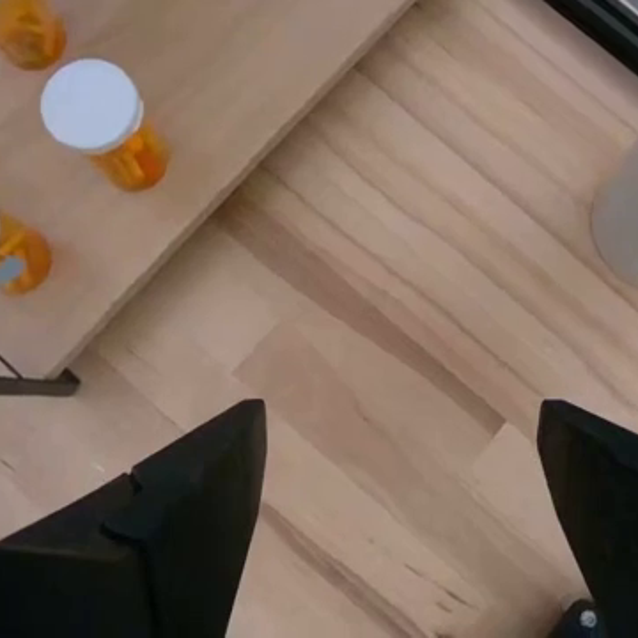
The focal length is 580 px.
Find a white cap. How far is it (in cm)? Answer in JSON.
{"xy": [89, 98], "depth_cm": 27.2}
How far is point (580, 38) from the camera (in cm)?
40.9
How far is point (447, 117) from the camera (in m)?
0.40
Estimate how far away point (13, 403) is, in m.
0.36
